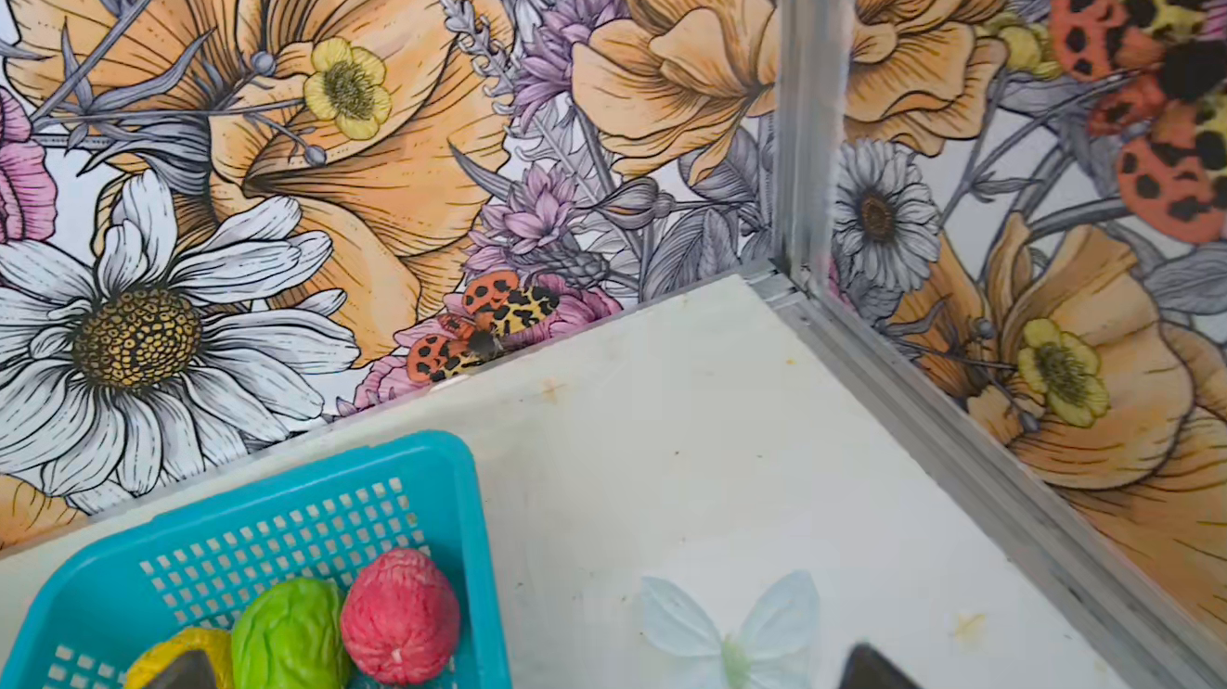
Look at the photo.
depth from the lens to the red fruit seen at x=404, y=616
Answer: Roughly 0.341 m from the viewpoint.
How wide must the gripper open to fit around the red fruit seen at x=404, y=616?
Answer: Something like 0.066 m.
